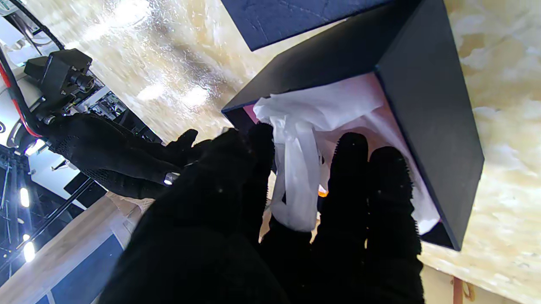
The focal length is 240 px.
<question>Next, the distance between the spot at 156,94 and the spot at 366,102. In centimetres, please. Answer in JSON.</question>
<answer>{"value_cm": 47.6}</answer>
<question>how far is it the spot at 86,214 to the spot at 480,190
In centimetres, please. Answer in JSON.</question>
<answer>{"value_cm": 114.9}</answer>
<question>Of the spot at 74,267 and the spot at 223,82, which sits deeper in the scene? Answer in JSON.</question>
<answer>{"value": "spot at 74,267"}</answer>
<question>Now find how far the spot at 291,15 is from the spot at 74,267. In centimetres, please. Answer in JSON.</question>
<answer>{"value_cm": 92.4}</answer>
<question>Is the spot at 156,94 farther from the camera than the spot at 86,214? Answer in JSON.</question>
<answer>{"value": false}</answer>
